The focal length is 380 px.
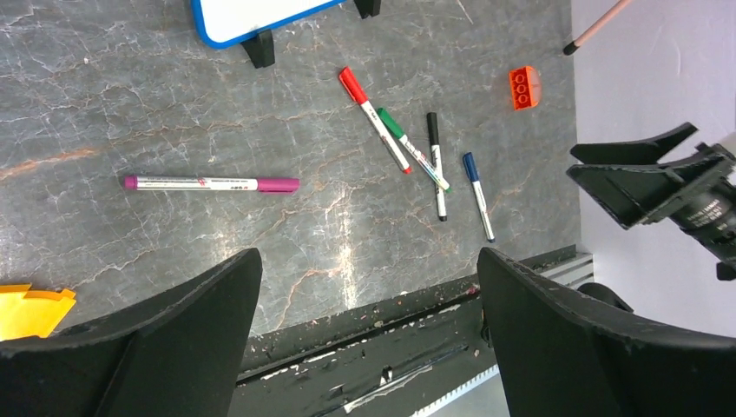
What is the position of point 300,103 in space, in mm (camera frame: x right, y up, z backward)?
(-73, 105, -372)

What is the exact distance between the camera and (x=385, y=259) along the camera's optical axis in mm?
440

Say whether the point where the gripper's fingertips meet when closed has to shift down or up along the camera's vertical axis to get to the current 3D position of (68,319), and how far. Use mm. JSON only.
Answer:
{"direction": "down", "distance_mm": 57}

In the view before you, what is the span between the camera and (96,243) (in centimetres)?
26.8

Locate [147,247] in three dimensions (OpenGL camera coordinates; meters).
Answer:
(-0.175, -0.028, -0.288)

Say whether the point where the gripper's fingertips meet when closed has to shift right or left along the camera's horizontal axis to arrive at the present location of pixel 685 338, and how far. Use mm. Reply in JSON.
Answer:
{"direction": "right", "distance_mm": 53}

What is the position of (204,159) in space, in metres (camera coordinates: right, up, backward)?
(-0.143, 0.043, -0.315)

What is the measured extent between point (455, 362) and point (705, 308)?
52.1 cm

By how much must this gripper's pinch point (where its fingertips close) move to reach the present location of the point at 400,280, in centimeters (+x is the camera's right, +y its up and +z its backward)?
(3.4, -6.6, -30.6)

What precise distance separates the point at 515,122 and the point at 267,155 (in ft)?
1.439

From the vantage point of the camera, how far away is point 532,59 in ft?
2.167

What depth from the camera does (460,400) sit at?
52.1 centimetres

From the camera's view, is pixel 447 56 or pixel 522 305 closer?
pixel 522 305

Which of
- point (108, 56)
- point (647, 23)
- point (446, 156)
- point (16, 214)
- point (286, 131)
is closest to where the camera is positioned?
point (16, 214)

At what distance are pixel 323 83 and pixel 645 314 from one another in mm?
777

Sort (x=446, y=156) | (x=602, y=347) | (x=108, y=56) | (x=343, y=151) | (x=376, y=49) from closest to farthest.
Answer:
(x=602, y=347), (x=108, y=56), (x=343, y=151), (x=376, y=49), (x=446, y=156)

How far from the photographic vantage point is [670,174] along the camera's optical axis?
1.109ft

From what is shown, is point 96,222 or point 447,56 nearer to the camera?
point 96,222

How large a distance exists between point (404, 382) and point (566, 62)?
2.219ft

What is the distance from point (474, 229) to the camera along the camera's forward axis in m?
0.549

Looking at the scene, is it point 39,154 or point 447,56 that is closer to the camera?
point 39,154

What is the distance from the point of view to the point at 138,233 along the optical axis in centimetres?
28.4

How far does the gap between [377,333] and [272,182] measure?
21.3cm

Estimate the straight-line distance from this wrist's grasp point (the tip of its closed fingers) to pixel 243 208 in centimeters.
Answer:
21.9

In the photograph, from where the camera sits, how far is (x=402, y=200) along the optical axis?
0.457m

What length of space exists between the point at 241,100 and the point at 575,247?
701 mm

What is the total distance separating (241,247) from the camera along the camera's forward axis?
33.4 centimetres
